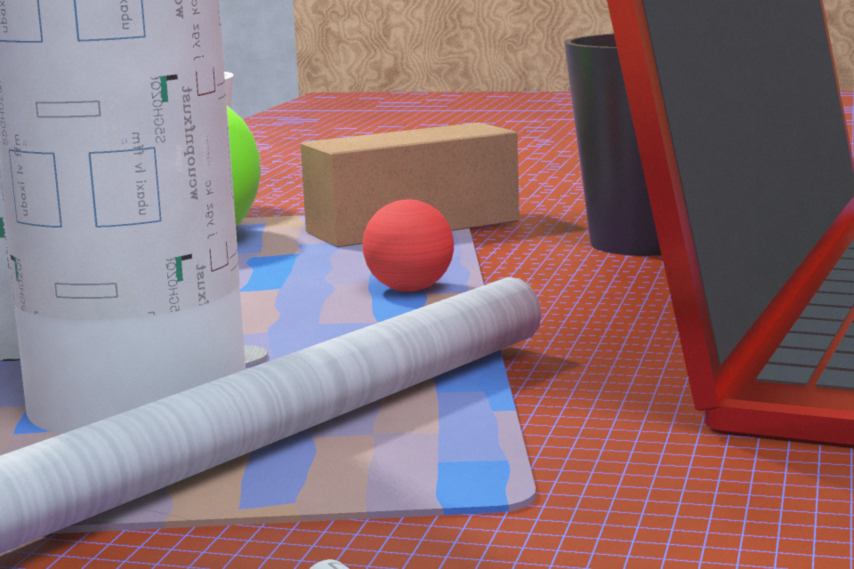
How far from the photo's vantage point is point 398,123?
1150 mm

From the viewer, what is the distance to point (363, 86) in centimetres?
134.0

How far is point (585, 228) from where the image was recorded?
768mm

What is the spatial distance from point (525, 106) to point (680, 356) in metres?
0.683

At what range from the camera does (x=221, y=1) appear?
10.318ft

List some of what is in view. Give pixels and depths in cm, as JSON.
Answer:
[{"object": "box", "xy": [410, 169], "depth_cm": 74.5}]

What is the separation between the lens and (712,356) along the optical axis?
469 millimetres

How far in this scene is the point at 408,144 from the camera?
2.436 feet

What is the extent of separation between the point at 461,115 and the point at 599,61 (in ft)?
1.645

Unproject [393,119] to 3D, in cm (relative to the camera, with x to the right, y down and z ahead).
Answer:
(-2.6, -12.9, 116.9)

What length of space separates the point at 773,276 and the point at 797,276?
0.137ft

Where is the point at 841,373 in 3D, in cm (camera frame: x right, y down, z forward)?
(13.5, 2.9, 48.5)

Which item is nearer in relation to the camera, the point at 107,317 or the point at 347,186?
the point at 107,317

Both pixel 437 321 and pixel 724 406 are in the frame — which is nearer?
pixel 724 406

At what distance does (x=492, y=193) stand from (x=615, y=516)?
0.372m

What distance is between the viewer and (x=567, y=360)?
55.3 centimetres

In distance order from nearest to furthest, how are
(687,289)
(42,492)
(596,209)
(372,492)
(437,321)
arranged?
(42,492), (372,492), (687,289), (437,321), (596,209)

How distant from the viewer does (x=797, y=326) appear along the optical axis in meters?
0.539
